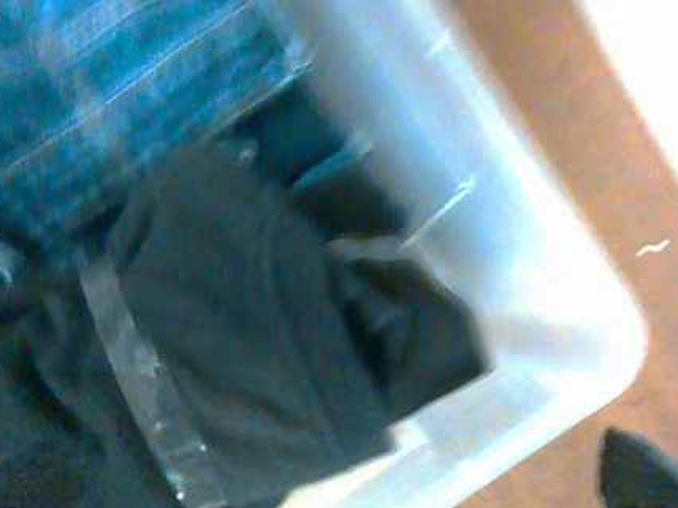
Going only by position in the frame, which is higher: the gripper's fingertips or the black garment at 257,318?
The black garment at 257,318
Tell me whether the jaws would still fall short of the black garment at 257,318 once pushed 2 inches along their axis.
Yes
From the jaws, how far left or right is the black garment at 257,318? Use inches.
Left 0.8 inches
